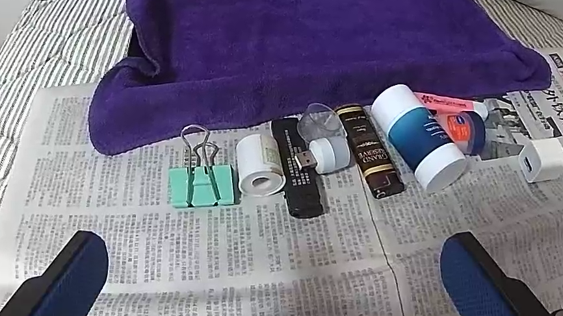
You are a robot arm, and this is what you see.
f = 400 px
To crop this photo so the dark brown tube is cut out but the green binder clip stays in, which side should be trimmed: right or left? Return JSON.
=> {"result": "right"}
Poking the dark brown tube so it moves toward the image's vertical centre line: left or right side? Return JSON.
=> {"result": "right"}
To push the blue-and-white bottle at [421, 140] out of the shot without it ever being centred, should the camera turn right or left? Return JSON.
=> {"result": "left"}
To drag the blue-and-white bottle at [421, 140] toward the middle of the image, which side of it do you hold, left or right? Return JSON.
=> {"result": "left"}
